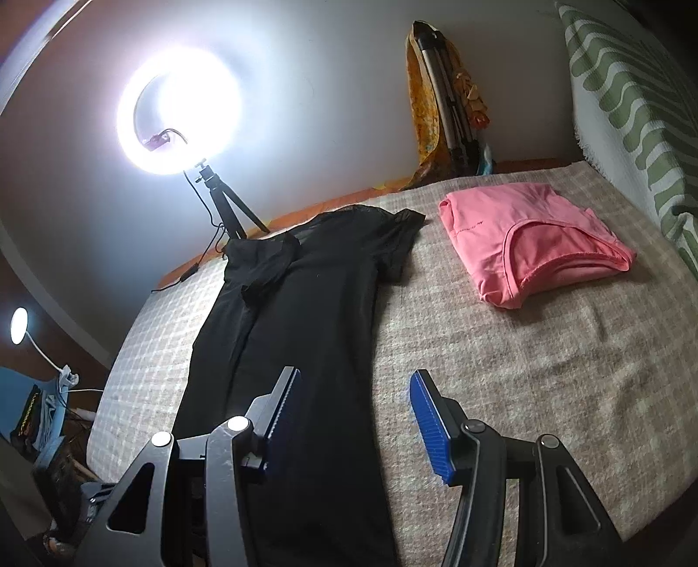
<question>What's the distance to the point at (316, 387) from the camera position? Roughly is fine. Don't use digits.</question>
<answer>two hundred fifty-one millimetres</answer>
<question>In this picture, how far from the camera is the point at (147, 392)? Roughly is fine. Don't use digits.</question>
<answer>three hundred fifty-two millimetres</answer>
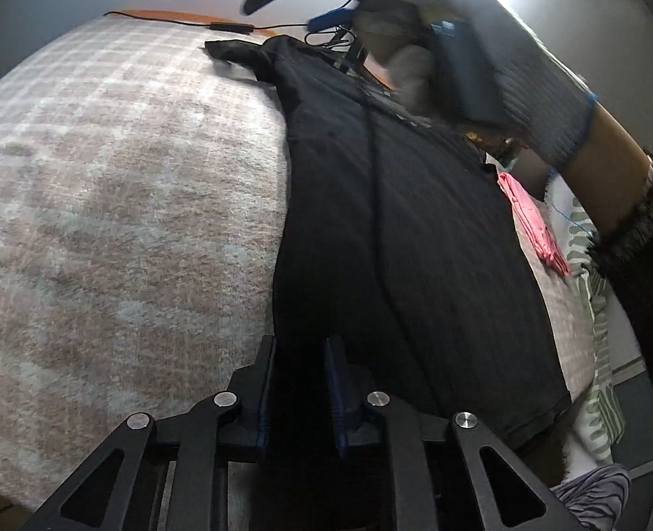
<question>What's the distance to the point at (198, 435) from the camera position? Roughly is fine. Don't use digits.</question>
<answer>fifty-eight millimetres</answer>
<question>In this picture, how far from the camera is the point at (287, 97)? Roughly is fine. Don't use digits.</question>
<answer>two hundred eighteen millimetres</answer>
